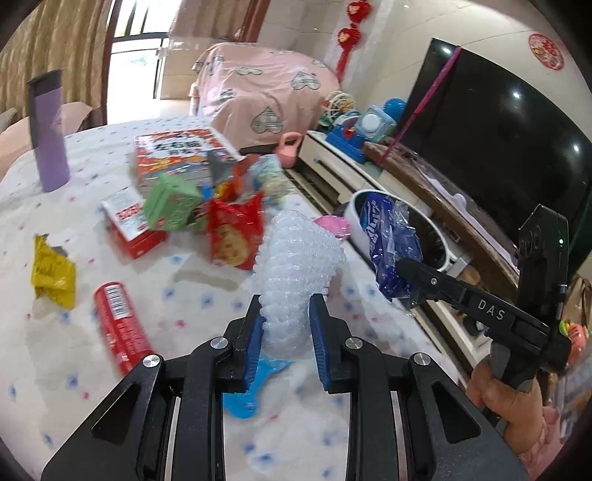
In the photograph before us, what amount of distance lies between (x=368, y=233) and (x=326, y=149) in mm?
1219

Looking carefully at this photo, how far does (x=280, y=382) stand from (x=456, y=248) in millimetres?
990

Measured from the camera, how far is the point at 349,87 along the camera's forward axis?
132.7 cm

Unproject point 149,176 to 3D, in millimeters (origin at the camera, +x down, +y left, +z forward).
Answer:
(-87, 194, 251)

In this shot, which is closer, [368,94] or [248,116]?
[248,116]

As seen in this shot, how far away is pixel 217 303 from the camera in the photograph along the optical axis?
0.196 metres

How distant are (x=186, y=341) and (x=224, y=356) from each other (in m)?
0.120

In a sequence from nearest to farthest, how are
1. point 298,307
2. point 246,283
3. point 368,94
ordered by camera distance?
point 298,307 < point 246,283 < point 368,94

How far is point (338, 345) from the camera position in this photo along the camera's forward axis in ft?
0.245

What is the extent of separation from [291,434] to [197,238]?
0.724 feet

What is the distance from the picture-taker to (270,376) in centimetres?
16.1

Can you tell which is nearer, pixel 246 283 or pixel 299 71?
pixel 246 283

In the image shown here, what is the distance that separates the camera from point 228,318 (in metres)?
0.190

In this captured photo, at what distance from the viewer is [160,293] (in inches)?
7.14

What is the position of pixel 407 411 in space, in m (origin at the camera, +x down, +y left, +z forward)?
(0.053, -0.036, 0.050)

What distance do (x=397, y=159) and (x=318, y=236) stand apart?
108.4 centimetres

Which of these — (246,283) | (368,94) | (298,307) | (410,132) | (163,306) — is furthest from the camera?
(368,94)

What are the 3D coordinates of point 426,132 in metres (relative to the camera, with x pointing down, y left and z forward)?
(-0.569, -0.694, 0.961)

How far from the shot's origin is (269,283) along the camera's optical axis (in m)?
0.109

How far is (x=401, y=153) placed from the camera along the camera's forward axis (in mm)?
1132

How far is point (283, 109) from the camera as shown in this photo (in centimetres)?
129.4

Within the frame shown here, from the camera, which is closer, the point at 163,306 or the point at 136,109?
the point at 163,306

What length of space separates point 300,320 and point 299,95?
59.82 inches
